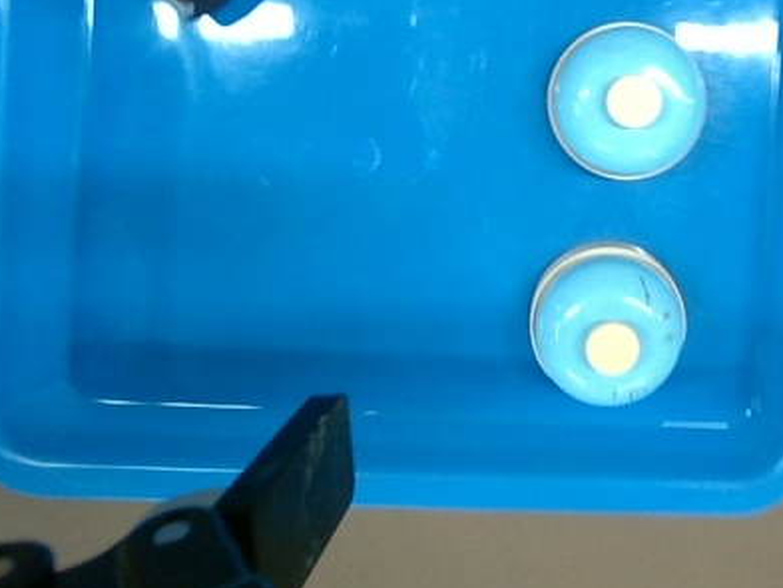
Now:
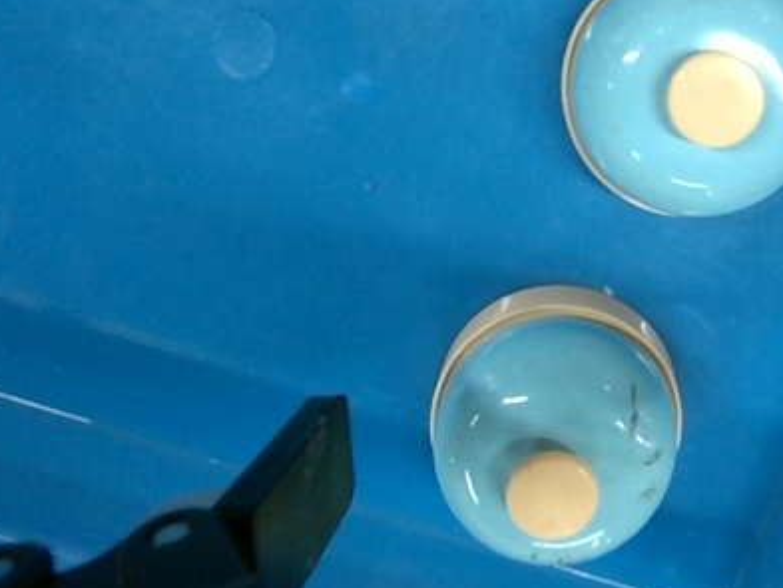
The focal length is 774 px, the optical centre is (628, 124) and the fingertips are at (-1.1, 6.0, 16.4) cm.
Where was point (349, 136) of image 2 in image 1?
[438, 189]
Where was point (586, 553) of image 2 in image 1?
[645, 380]
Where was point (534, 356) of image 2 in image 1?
[580, 282]
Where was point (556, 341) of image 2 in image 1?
[590, 271]
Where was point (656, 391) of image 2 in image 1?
[656, 279]
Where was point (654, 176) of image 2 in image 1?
[619, 158]
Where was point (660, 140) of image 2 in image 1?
[613, 134]
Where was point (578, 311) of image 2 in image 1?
[598, 252]
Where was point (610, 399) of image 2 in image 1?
[629, 290]
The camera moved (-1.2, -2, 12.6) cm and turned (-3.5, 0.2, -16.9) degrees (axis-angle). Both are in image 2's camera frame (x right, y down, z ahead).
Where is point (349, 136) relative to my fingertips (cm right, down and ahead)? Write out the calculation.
Same point in image 1: (438, 189)
Lens distortion: small
Without the rotation = (438, 189) rotated by (3.5, -0.2, 16.9) degrees = (432, 84)
Parallax in x = 432 - 349 = 83 px
Pixels from centre = 432 - 628 = -196 px
Depth = (focal length * move right - pixels from centre * move ahead) / parallax = (774 * (-1.2) - (-196) * 12.6) / 83 = (-928.8 - (-2469.6)) / 83 = 1540.8 / 83 = 18.6 cm
Right of the camera = (x - centre x) * depth / focal length = (349 - 628) * 18.6 / 774 = -6.7 cm
Down from the camera = (y - centre y) * depth / focal length = (136 - 124) * 18.6 / 774 = 0.3 cm
From the fingertips = (right, down, depth) - fingertips = (-6.7, 0.3, 18.6) - (-1.1, 6.0, 16.4) = (-5.6, -5.7, 2.2) cm
Between the fingers? no
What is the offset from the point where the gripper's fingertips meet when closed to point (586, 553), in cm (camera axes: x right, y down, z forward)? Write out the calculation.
Same point in image 1: (645, 380)
Lens distortion: small
Without the rotation = (645, 380) rotated by (3.5, -0.2, 16.9) degrees = (575, 323)
Parallax in y = 323 - 553 = -230 px
Pixels from centre = 323 - 124 = 199 px
Depth = (focal length * move down - pixels from centre * move ahead) / parallax = (774 * (-2) - 199 * 12.6) / (-230) = (-1548 - 2507.4) / (-230) = -4055.4 / (-230) = 17.6 cm
Right of the camera = (x - centre x) * depth / focal length = (586 - 628) * 17.6 / 774 = -1.0 cm
Down from the camera = (y - centre y) * depth / focal length = (553 - 124) * 17.6 / 774 = 9.8 cm
From the fingertips = (right, down, depth) - fingertips = (-1.0, 9.8, 17.6) - (-1.1, 6.0, 16.4) = (0.1, 3.8, 1.2) cm
Between the fingers? no
